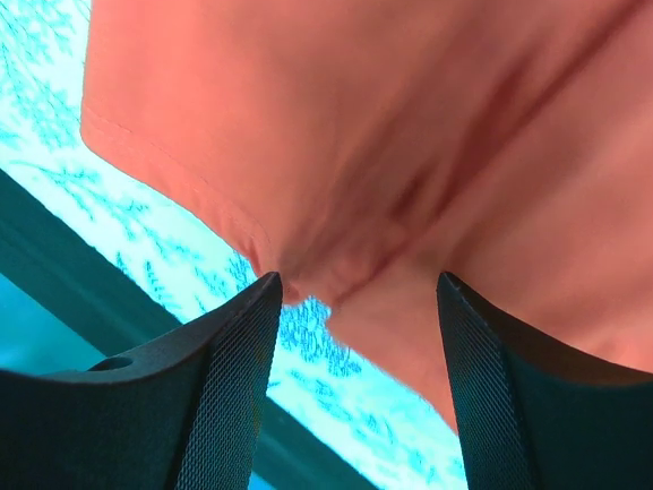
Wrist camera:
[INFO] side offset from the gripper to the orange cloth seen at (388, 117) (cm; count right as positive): +0.9
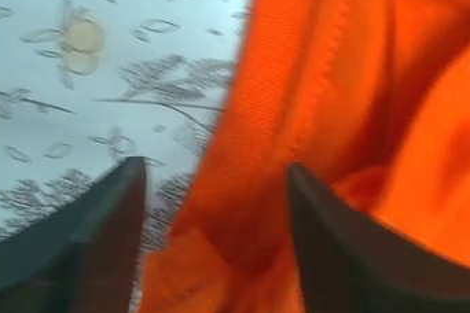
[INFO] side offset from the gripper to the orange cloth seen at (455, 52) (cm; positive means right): +7.4
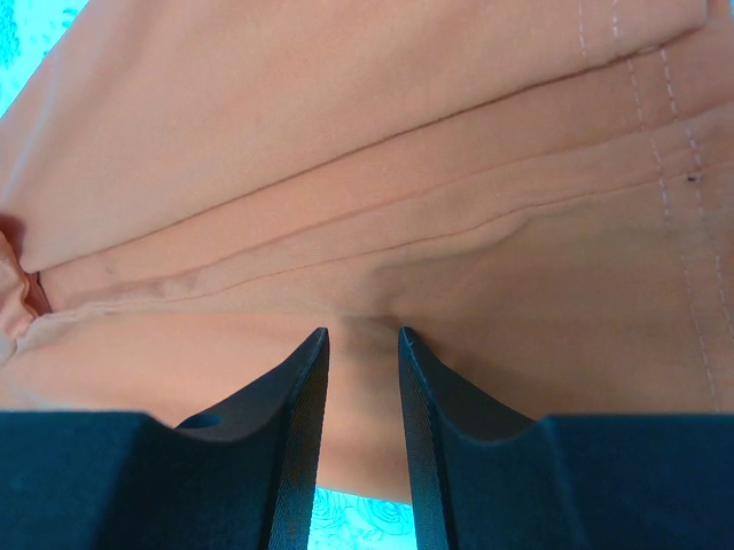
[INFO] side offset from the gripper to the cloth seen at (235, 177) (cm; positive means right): -4.9
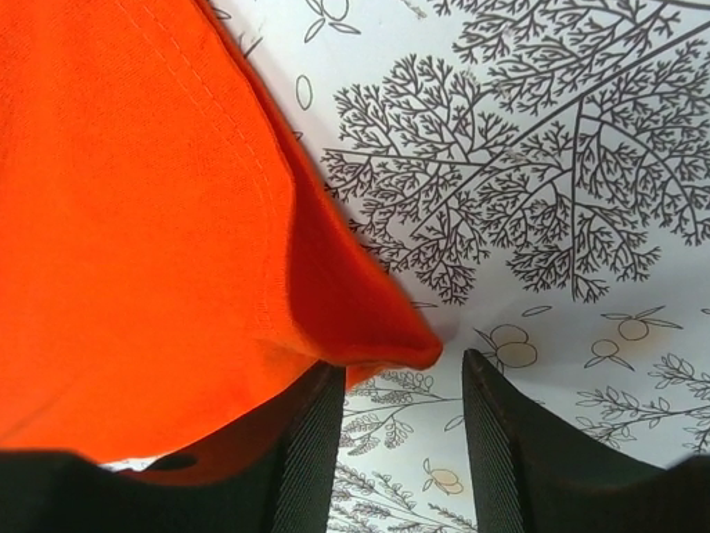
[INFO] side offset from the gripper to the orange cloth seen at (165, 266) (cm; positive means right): -7.1
